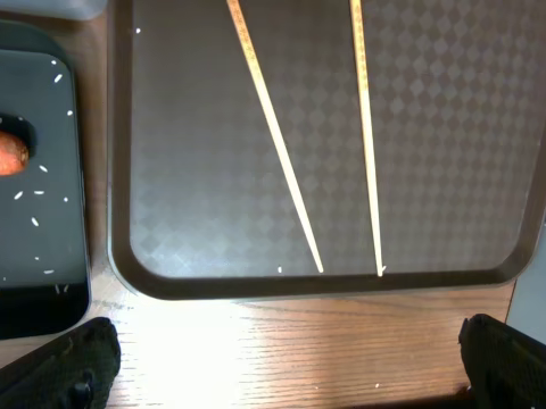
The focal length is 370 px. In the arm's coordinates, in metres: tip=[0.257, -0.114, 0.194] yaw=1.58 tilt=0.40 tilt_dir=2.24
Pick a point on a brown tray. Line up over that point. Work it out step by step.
Brown tray: pixel (474, 61)
Spot straight below the gripper: (202, 195)
Error right in the picture ≈ 0.240 m
Error up in the picture ≈ 0.111 m
Picture right, in the arm's axes = (cos(yaw), sin(yaw)) = (cos(1.58), sin(1.58)) = (-0.009, 1.000)
Picture up, in the arm's axes = (-sin(yaw), cos(yaw)) = (-1.000, -0.009)
Move = error right × picture right + error up × picture up = 0.240 × (-0.009, 1.000) + 0.111 × (-1.000, -0.009) = (-0.113, 0.239) m
New position = tip + move = (0.257, -0.114) + (-0.113, 0.239) = (0.144, 0.125) m
Distance to move = √((-0.113)² + 0.239²) = 0.264 m
Lined up before moving (within 0.02 m)? 0.264 ≥ 0.02, so no
